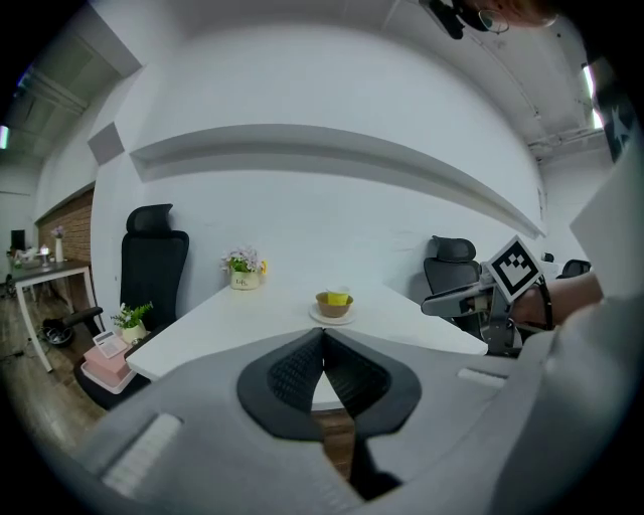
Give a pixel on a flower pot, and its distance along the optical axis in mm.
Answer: (244, 271), 604 millimeters
